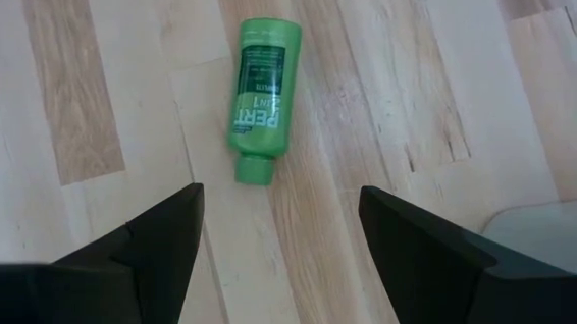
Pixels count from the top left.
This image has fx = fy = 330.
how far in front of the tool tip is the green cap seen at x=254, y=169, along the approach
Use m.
0.081 meters
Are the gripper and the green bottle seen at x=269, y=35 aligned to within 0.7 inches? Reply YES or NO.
NO
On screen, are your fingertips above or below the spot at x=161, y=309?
above
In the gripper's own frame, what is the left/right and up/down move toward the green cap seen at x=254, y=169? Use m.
left by 0.010 meters, down by 0.027 meters
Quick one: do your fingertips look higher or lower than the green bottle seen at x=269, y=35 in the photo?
lower
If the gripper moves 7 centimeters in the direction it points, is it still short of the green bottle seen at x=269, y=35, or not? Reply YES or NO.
YES
